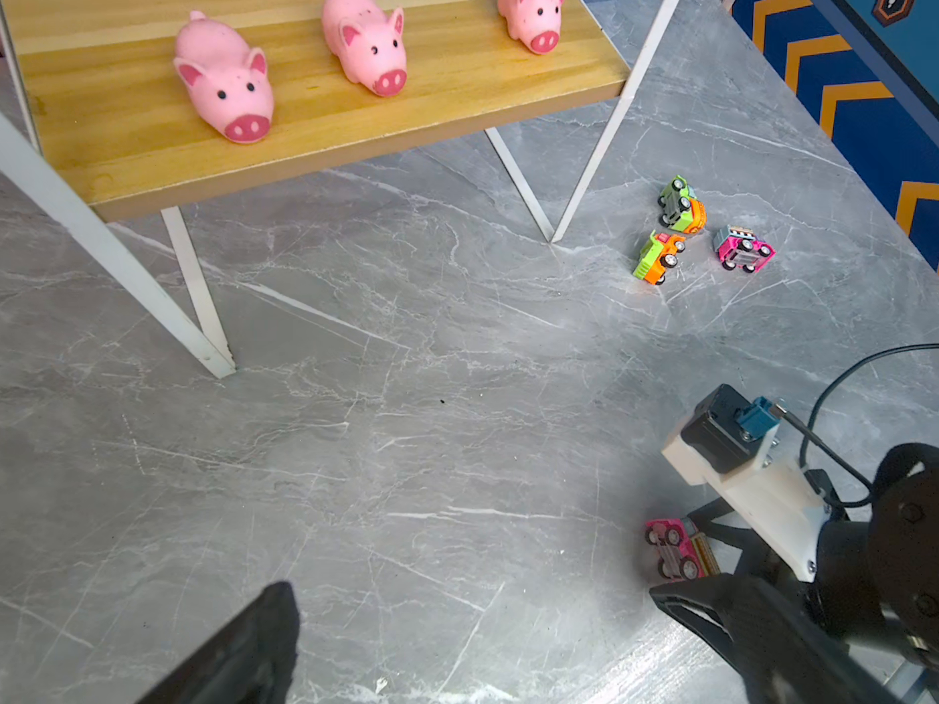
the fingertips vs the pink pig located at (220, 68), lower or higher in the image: lower
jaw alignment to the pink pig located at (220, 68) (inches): left: 4.6 / up: 4.0
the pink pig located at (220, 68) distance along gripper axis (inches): 5.8
